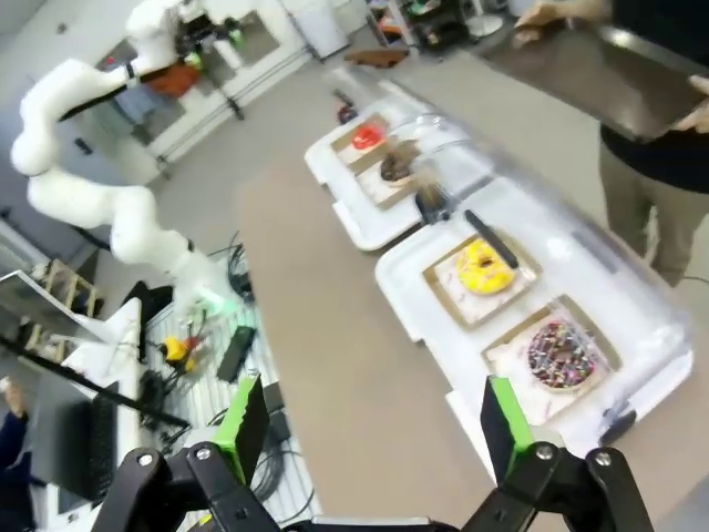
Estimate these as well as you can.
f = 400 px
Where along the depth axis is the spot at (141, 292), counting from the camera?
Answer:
Looking through the camera, the spot at (141, 292) is about 5.5 ft away.
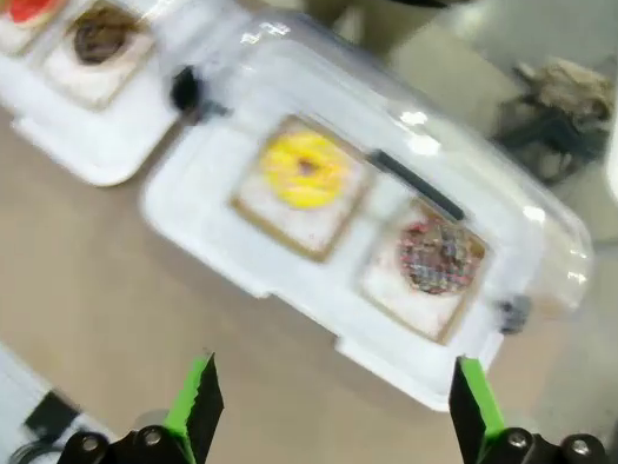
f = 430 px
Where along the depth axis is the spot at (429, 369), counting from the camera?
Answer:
Looking through the camera, the spot at (429, 369) is about 1.6 ft away.
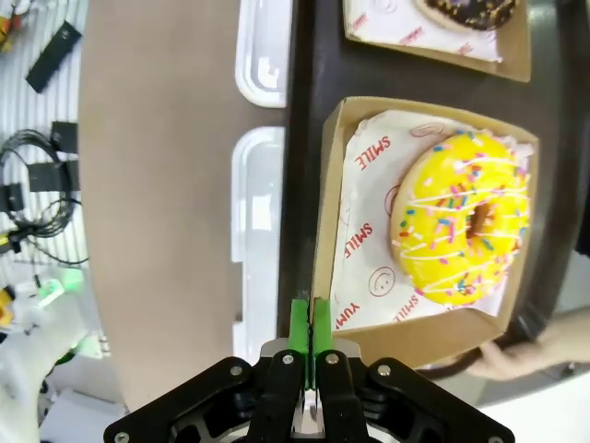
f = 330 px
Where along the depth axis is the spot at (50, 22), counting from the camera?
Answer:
Looking through the camera, the spot at (50, 22) is about 1.5 ft away.
